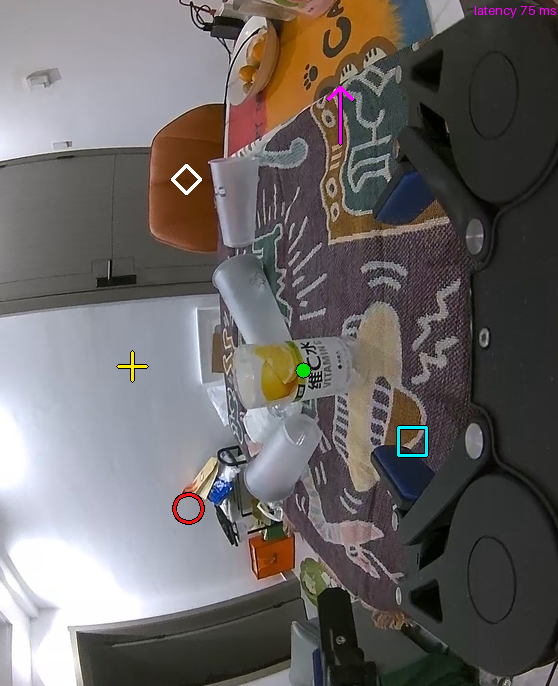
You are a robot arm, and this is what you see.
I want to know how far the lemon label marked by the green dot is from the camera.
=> 31.2 centimeters from the camera.
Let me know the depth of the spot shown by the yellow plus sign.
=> I'd say 184.7 centimeters.
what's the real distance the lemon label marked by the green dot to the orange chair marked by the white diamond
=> 87.1 centimeters or so.
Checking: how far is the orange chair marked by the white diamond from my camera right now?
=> It's 94.3 centimeters away.
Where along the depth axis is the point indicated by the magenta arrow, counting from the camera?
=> 28.7 centimeters or so.
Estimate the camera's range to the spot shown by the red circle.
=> Its depth is about 213.4 centimeters.
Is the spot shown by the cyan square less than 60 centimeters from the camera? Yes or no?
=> yes
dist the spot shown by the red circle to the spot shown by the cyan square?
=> Just about 223.6 centimeters.
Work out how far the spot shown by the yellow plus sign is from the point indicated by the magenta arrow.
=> It's about 184.0 centimeters.
